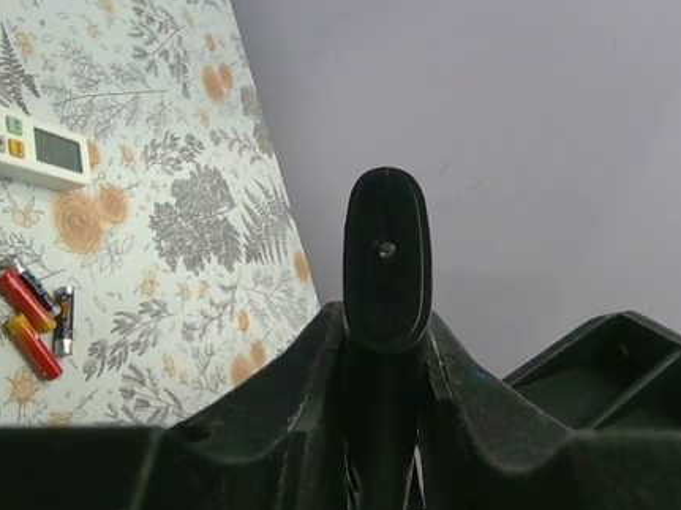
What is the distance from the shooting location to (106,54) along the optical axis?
0.50m

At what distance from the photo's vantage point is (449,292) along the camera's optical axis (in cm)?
79.4

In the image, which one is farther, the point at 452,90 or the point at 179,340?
the point at 452,90

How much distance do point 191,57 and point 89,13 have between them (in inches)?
5.78

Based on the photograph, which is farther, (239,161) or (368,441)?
(239,161)

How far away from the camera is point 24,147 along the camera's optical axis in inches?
14.61

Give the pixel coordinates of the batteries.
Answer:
[22,297]

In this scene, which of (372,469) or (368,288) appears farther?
(372,469)

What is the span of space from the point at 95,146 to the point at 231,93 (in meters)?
0.26

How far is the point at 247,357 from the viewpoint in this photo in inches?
23.57

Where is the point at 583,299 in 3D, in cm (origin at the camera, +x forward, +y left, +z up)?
(74.5, -30.1, -5.5)

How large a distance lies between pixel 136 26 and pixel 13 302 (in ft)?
0.97

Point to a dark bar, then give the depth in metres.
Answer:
(386, 240), 0.102 metres

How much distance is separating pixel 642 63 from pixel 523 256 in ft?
0.86

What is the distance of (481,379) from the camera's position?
0.318 feet

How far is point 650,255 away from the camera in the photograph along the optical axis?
28.08 inches

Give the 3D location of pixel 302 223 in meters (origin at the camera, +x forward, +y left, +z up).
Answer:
(0.829, 0.049, 0.042)

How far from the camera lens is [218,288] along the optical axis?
580 mm

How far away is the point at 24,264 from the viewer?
1.206ft
